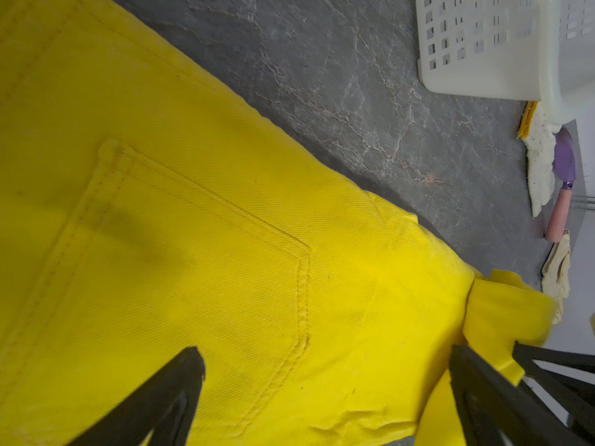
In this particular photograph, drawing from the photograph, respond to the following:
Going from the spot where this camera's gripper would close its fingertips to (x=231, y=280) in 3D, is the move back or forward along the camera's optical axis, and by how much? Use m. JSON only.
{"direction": "forward", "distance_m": 0.054}

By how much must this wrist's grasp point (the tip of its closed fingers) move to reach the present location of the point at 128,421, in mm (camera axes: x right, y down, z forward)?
(-50, -3, -29)

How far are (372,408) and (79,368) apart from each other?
0.231 meters

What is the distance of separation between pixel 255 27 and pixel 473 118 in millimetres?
260

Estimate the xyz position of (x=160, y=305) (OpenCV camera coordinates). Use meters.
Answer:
(-0.069, 0.039, 0.135)

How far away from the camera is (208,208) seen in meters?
0.138

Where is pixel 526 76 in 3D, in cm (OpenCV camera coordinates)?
(13.7, -8.2, 13.6)

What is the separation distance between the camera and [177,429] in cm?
8.6

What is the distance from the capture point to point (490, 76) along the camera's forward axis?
0.157 meters

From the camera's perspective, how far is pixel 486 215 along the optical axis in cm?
32.7

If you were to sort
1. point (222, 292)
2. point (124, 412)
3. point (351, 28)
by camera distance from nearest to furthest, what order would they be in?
point (124, 412) < point (222, 292) < point (351, 28)

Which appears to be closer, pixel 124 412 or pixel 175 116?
pixel 124 412

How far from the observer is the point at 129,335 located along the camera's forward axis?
131 millimetres

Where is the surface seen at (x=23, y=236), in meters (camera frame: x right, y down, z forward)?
(-0.108, 0.005, 0.109)

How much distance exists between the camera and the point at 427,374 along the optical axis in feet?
0.893

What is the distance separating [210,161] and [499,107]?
14.29 inches

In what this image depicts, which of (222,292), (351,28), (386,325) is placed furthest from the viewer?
(386,325)

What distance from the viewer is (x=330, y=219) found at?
17.0 cm

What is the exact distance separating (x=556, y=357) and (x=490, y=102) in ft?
0.862

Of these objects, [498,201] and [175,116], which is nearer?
[175,116]

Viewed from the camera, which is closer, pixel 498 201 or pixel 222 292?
pixel 222 292

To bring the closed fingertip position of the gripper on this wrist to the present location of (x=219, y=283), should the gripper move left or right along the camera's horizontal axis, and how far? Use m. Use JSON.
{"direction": "left", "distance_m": 0.052}

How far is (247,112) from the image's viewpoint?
14.0 centimetres

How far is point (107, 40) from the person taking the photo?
0.108m

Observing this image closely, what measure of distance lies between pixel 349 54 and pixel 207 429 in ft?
0.821

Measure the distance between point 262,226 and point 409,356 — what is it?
208mm

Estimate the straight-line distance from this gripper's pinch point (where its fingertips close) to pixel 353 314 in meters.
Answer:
0.107
